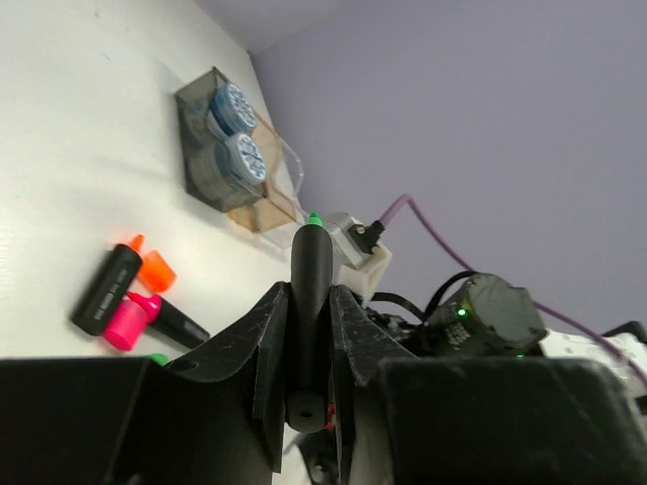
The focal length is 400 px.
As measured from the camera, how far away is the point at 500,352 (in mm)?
259

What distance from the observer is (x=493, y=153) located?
761 mm

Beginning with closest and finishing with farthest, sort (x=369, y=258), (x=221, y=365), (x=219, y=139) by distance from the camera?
(x=221, y=365), (x=369, y=258), (x=219, y=139)

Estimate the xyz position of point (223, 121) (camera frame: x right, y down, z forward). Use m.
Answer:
(-0.124, -0.153, 0.478)

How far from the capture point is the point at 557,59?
726 millimetres

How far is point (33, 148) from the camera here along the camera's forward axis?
28.4 cm

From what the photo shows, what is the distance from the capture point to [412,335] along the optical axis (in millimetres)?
319

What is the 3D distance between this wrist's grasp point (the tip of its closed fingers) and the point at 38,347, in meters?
0.197

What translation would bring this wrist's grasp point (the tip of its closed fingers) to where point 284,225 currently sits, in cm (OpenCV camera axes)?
(-5.5, -4.9, 42.8)

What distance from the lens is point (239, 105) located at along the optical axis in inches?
19.27

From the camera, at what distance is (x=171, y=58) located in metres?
0.527

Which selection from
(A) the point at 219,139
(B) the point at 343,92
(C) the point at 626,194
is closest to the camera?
(A) the point at 219,139

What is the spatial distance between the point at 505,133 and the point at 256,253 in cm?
53.4

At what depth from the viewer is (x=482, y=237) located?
76.6 cm

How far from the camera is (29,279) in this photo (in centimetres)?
24.9

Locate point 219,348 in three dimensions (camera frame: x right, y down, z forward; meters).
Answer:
(-0.023, 0.022, 0.085)

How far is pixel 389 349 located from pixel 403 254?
74.6 cm

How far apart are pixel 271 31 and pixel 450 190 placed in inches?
20.43

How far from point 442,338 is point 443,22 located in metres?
0.742

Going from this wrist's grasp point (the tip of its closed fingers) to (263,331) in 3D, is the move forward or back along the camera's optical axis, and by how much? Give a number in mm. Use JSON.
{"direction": "back", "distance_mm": 54}

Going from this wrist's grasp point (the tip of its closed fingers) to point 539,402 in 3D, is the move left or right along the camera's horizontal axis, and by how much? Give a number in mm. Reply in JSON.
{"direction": "right", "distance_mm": 23}

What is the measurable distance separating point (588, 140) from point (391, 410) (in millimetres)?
850

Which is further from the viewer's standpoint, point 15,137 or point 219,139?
point 219,139

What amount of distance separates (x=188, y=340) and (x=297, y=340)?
0.266 meters

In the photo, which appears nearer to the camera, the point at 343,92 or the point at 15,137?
the point at 15,137

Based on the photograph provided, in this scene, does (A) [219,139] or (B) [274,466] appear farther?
(A) [219,139]

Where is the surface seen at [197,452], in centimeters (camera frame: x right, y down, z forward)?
(-1.4, 2.2, 4.2)
